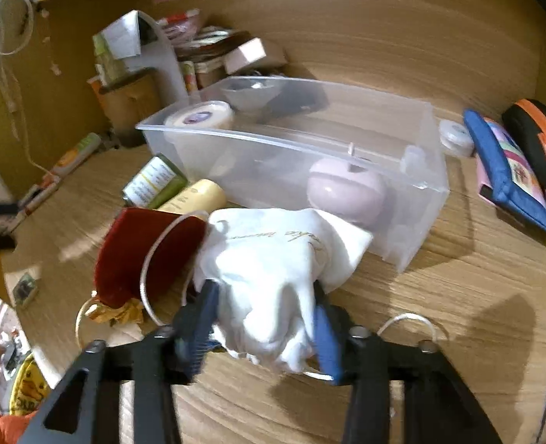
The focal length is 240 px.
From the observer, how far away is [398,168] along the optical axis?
23.4 centimetres

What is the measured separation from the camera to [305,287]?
98 mm

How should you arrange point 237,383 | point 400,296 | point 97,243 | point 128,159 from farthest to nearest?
point 128,159
point 97,243
point 400,296
point 237,383

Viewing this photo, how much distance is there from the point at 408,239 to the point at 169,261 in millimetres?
152

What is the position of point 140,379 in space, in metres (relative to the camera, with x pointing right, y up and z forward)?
(-0.036, -0.044, 0.048)

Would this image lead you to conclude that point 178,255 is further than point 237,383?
Yes

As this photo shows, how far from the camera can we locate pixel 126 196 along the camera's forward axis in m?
0.17

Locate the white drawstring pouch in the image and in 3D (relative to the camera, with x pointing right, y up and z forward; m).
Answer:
(276, 265), at (0.001, -0.019, 0.106)

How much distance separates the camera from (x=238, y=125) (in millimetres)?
323

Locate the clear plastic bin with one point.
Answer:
(418,218)

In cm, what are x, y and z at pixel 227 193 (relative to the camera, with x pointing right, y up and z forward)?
(-4.1, 2.5, 20.8)

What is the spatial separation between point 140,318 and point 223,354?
0.198ft

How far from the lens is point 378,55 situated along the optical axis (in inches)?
10.41

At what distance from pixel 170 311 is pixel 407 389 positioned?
14.5 cm

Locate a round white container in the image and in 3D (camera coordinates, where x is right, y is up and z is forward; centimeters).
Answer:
(198,116), at (-7.1, 10.2, 20.7)

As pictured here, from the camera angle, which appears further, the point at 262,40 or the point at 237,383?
the point at 262,40

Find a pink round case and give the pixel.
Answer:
(345,191)

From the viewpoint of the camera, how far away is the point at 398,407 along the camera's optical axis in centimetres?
9.1

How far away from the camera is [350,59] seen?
28.9 cm

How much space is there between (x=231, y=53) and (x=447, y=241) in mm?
364

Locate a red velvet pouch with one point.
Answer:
(140,257)

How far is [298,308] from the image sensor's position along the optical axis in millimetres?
97
